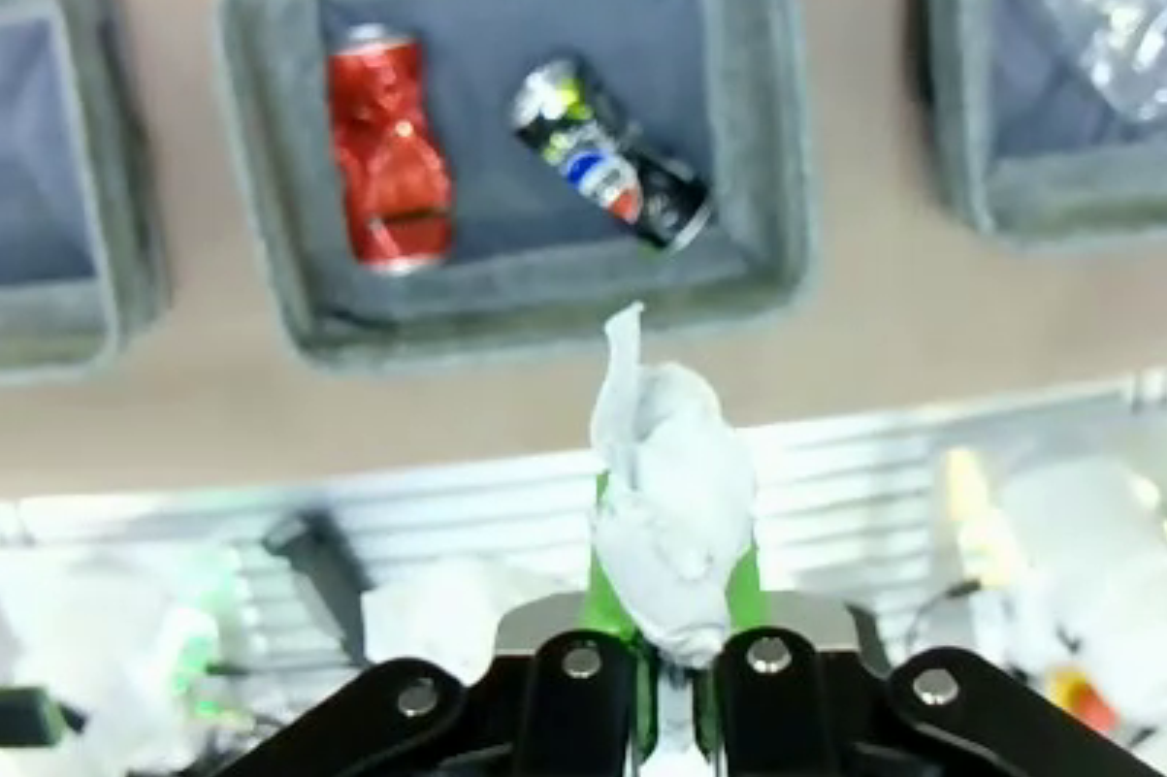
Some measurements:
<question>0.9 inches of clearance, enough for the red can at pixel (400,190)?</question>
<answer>Nope</answer>
